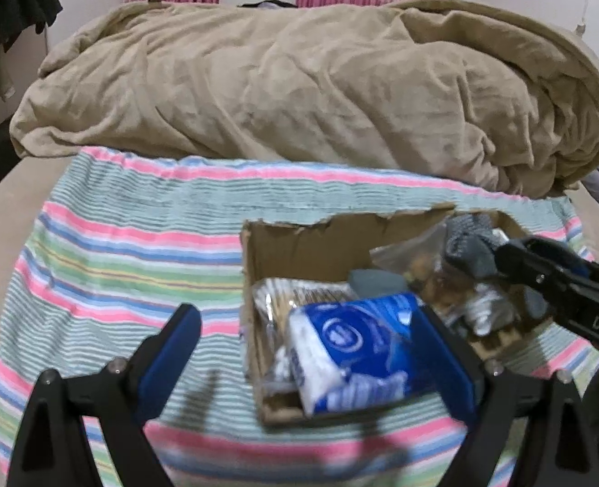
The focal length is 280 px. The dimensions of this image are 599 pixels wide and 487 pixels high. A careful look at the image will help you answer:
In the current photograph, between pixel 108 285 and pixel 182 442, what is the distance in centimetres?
15.5

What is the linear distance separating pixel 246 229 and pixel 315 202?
0.391 feet

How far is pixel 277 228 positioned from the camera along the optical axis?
0.19 meters

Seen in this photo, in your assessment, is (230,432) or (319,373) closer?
(319,373)

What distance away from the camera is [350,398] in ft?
0.30

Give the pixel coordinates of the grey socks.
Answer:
(469, 248)

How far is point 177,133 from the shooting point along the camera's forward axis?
0.32 m

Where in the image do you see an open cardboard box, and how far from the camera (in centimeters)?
[300, 248], 20.4 centimeters

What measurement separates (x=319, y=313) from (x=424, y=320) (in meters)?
0.05

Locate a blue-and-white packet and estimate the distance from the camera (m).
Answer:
(350, 348), 0.108 m

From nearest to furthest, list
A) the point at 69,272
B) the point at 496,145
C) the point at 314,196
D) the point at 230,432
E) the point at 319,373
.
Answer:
the point at 319,373, the point at 230,432, the point at 69,272, the point at 314,196, the point at 496,145

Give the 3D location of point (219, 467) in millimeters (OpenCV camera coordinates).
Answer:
(-47, 132, 120)

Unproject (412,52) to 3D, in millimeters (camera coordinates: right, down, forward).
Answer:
(157, -265, 300)

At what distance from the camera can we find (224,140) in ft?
1.06

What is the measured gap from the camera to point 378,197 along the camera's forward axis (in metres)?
0.30

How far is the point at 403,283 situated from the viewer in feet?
0.66

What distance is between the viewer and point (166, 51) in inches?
12.44

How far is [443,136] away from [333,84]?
157mm

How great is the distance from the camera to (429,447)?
14.2 cm

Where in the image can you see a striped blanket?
(132, 257)

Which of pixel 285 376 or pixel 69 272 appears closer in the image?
pixel 285 376

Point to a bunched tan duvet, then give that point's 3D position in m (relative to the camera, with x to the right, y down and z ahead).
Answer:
(305,93), at (0.007, -0.185, 0.311)
